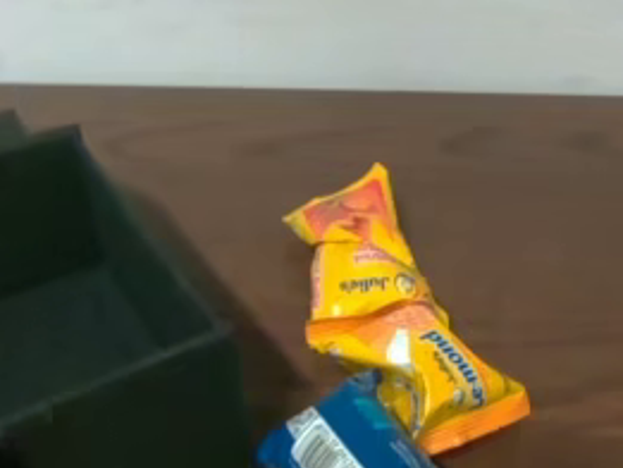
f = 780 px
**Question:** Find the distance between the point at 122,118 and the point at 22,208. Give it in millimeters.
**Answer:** roughly 220 millimeters

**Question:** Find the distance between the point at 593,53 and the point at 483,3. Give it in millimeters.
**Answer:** roughly 95 millimeters

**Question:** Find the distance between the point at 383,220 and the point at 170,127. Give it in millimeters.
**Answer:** roughly 234 millimeters

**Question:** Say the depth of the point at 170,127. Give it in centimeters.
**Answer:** Estimated at 57.7 centimeters.

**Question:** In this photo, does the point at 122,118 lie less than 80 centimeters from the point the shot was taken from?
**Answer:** yes

